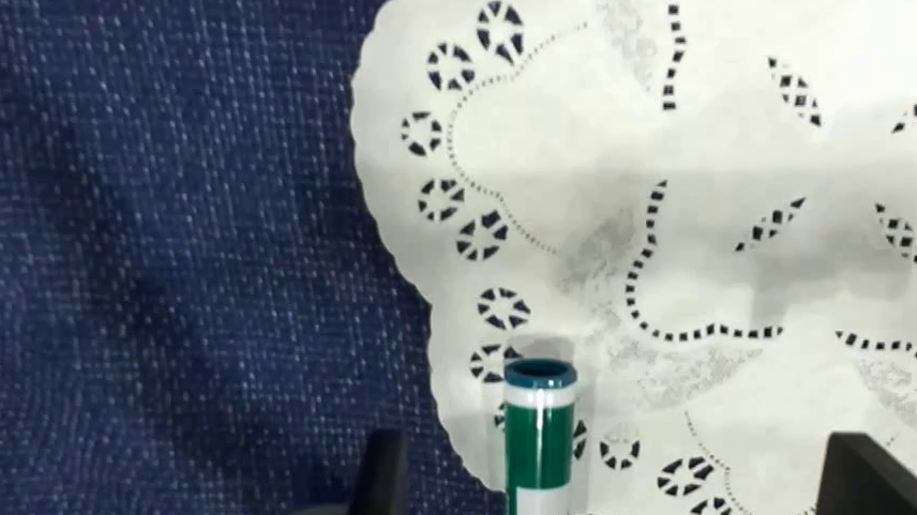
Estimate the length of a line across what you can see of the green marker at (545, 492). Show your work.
Actual span ≈ 1.8 cm
Opposite edges: (505, 491), (569, 494)
Apparent span = √((569 − 505)² + (494 − 491)²) = 64 px
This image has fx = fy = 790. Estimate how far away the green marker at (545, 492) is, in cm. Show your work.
Distance = focal length × actual span ÷ apparent span = 790 × 1.8 ÷ 64 = 22.2 cm
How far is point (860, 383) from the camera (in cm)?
21.5
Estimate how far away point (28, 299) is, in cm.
22.2
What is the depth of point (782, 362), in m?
0.214
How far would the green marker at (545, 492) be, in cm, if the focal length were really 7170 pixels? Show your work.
Distance = focal length × actual span ÷ apparent span = 7170 × 1.8 ÷ 64 = 201.7 cm
